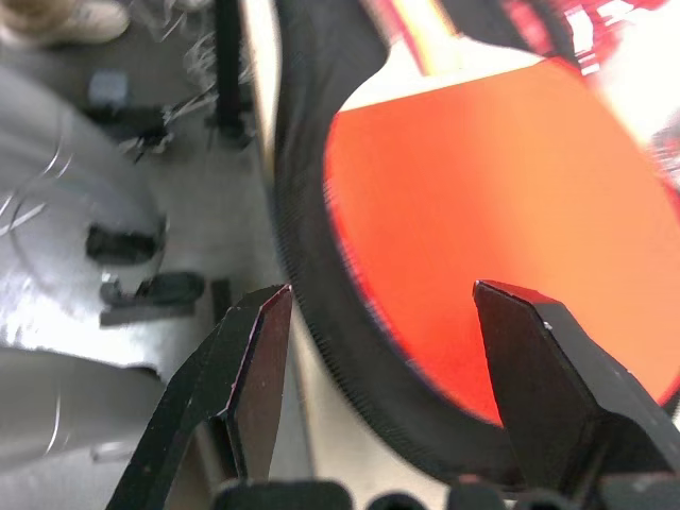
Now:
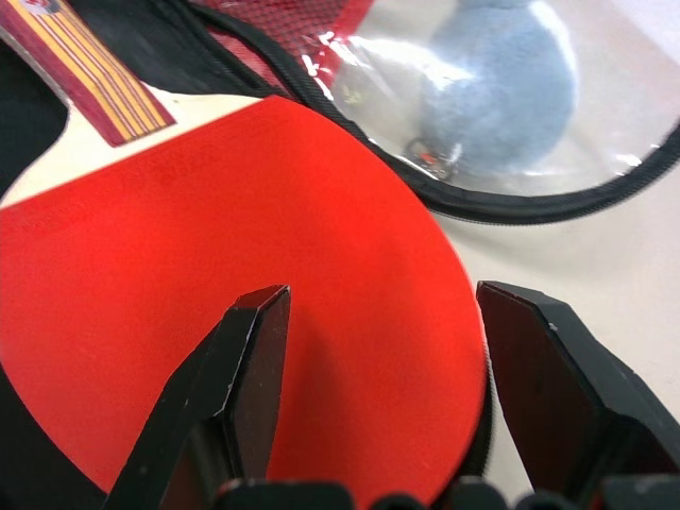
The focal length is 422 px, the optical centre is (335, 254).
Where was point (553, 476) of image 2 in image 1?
on the gripper
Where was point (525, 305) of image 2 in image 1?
on the gripper
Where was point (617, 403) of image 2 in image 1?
on the gripper
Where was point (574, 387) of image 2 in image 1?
on the gripper
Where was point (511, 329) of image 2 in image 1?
on the gripper
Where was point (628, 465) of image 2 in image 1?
on the gripper
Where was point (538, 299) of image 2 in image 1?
on the gripper
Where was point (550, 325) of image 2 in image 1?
on the gripper
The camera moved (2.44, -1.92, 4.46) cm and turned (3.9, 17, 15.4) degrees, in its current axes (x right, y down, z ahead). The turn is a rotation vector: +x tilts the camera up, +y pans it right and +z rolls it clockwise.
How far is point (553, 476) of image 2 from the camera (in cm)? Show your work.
In image 1: it moves with the camera, so can't triangulate
Depth ≈ 6.9 cm
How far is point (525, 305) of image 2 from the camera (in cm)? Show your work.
In image 1: it moves with the camera, so can't triangulate
Depth ≈ 8.0 cm
